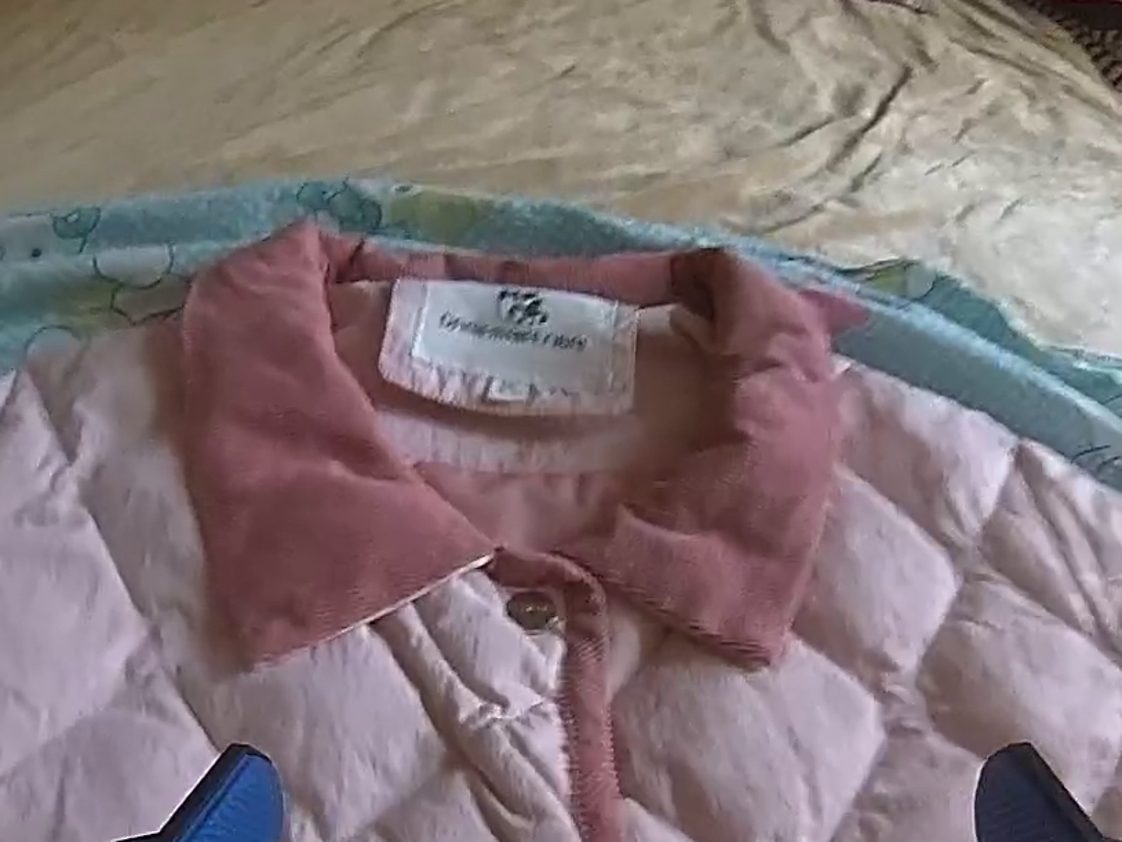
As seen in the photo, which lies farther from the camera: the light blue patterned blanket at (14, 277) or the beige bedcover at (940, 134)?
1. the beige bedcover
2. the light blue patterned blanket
1
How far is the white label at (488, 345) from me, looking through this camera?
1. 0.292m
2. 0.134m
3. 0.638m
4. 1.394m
1
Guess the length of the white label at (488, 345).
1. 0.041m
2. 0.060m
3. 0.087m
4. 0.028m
3
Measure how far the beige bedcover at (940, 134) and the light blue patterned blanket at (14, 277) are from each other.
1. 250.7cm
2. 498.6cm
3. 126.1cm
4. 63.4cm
4
